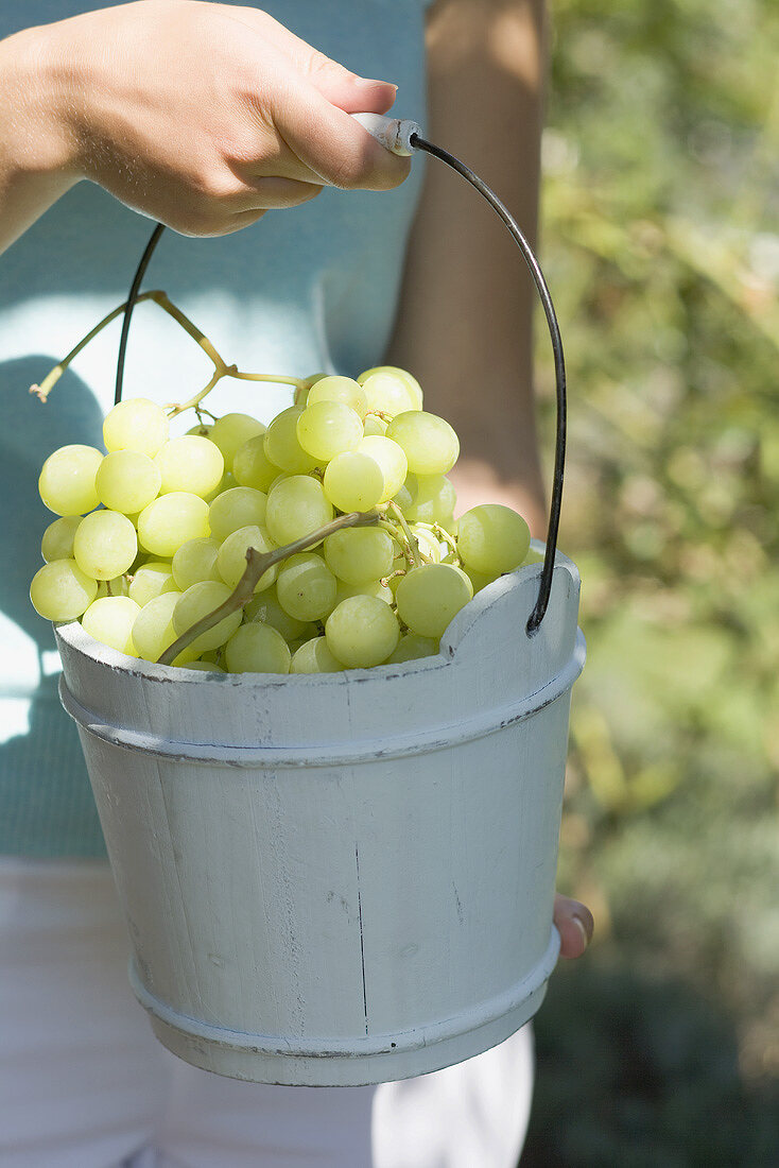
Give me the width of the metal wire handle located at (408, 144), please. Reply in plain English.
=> The width of the metal wire handle located at (408, 144) is 14.4cm.
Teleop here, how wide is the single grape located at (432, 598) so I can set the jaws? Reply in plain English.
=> The single grape located at (432, 598) is approximately 2.3cm in width.
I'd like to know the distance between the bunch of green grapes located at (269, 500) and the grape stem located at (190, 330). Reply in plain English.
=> As the crow flies, the bunch of green grapes located at (269, 500) to the grape stem located at (190, 330) is 7.8cm.
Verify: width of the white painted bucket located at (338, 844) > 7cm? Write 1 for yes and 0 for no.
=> 1
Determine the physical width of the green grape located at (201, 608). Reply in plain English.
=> A gripper closing on the green grape located at (201, 608) needs an opening of about 2.1cm.
